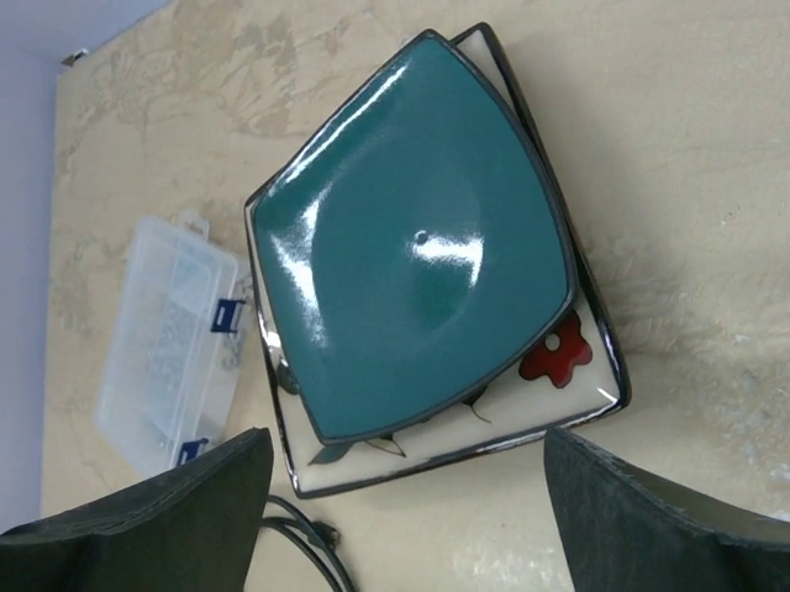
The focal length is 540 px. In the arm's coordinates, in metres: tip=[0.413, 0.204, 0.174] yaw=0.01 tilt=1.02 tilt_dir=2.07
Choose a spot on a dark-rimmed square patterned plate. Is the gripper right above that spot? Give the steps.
Dark-rimmed square patterned plate: at (553, 364)
Where the gripper would land: (560, 406)
Gap right in the image ≈ -0.004 m
Gap up in the image ≈ 0.019 m
Image right, in the arm's axes = (cos(yaw), sin(yaw)) = (cos(0.01), sin(0.01)) = (1.000, 0.010)
Image up, in the arm's axes = (-sin(yaw), cos(yaw)) = (-0.010, 1.000)
Move = gap right × image right + gap up × image up = -0.004 × (1.000, 0.010) + 0.019 × (-0.010, 1.000) = (-0.004, 0.019) m
Goal = tip + move = (0.413, 0.204) + (-0.004, 0.019) = (0.409, 0.223) m
Length of the move = √((-0.004)² + 0.019²) = 0.019 m
Lined up (within 0.02 m)? 0.019 < 0.02, so yes
